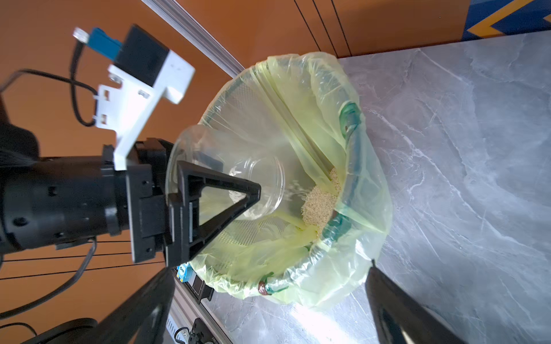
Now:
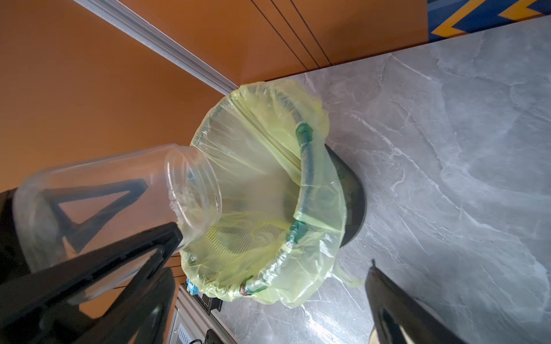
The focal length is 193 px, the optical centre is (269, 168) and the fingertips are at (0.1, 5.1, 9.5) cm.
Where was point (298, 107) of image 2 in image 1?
[344, 84]
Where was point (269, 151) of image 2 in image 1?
[285, 137]
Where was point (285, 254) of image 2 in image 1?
[322, 253]
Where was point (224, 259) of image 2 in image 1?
[232, 250]
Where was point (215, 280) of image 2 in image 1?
[225, 273]
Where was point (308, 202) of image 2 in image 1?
[354, 195]
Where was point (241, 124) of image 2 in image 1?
[261, 102]
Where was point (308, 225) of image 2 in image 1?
[352, 222]
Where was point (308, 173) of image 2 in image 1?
[356, 160]
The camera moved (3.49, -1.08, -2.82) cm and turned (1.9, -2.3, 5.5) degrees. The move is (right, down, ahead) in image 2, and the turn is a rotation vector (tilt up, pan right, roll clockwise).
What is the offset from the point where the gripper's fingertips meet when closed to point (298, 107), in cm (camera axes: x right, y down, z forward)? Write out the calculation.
Same point in image 1: (344, 84)
Lens distortion: small
Without the rotation = (344, 84) rotated by (-1.9, 2.3, -5.5) degrees = (344, 83)
Shift in x = 344 - 298 = 46 px
Pixels from centre = 344 - 269 = 75 px
Depth = (focal length × move right - pixels from centre × move ahead) / shift = (193 × 3.49 - 75 × (-2.82)) / 46 = (673.57 - (-211.5)) / 46 = 885.07 / 46 = 19.2 cm
Right of the camera ≈ 2.9 cm
Down from the camera ≈ -5.6 cm
From the fingertips = (right, down, depth) - fingertips = (2.9, -5.6, 19.2) - (0.1, 5.1, 9.5) = (2.8, -10.7, 9.7) cm
If I closed now, would that point be between the fingertips? no
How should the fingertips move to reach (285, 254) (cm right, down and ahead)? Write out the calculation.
Same point in image 1: (322, 253)
Lens distortion: small
Without the rotation = (322, 253) rotated by (-1.9, 2.3, -5.5) degrees = (340, 256)
Shift in x = 340 - 285 = 55 px
Pixels from centre = 340 - 269 = 71 px
Depth = (focal length × move right - pixels from centre × move ahead) / shift = (193 × 3.49 - 71 × (-2.82)) / 55 = (673.57 - (-200.22)) / 55 = 873.79 / 55 = 15.9 cm
Right of the camera ≈ 1.3 cm
Down from the camera ≈ 6.7 cm
From the fingertips = (right, down, depth) - fingertips = (1.3, 6.7, 15.9) - (0.1, 5.1, 9.5) = (1.2, 1.6, 6.4) cm
If I closed now, would that point be between the fingertips? no
